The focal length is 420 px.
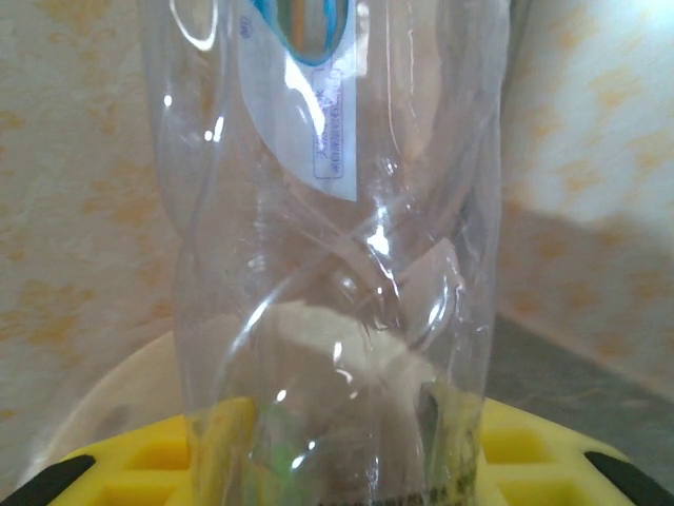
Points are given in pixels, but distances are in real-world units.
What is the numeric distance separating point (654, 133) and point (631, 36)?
0.398ft

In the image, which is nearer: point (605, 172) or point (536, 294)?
point (605, 172)

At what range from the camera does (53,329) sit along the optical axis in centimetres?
27.4

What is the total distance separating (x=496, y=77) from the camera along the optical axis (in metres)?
0.63

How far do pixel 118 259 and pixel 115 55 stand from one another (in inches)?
5.19

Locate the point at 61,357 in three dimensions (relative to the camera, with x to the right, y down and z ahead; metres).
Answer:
(-0.189, 0.073, 0.287)

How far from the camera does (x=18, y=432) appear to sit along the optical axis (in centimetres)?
28.7

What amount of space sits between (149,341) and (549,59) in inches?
23.55

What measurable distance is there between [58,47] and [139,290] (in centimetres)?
16.8

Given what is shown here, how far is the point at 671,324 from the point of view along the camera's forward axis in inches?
23.50

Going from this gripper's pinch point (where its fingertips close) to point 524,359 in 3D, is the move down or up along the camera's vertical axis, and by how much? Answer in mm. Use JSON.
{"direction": "down", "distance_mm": 140}

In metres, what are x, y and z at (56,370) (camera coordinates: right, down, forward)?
(-0.194, 0.082, 0.289)

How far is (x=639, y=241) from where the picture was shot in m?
0.58

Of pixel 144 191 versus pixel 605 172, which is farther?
pixel 605 172

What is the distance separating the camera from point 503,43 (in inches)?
24.47

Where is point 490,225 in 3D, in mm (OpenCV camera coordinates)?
(268, -49, 698)

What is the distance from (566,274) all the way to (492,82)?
0.33 meters

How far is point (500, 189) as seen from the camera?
688 millimetres

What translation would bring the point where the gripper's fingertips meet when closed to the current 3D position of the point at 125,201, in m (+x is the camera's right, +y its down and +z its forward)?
(-0.139, -0.069, 0.181)

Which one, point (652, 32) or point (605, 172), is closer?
point (652, 32)

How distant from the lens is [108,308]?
0.30 m

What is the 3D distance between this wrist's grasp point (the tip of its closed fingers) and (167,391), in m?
0.28

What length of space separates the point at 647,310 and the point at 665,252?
9.9 centimetres

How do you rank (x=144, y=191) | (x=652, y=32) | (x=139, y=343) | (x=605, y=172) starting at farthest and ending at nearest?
1. (x=605, y=172)
2. (x=652, y=32)
3. (x=139, y=343)
4. (x=144, y=191)

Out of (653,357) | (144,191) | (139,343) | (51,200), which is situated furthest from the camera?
(653,357)

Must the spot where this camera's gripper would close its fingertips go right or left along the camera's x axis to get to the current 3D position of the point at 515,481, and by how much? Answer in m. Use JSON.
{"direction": "right", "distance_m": 0.024}

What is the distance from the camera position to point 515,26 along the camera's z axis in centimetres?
56.7
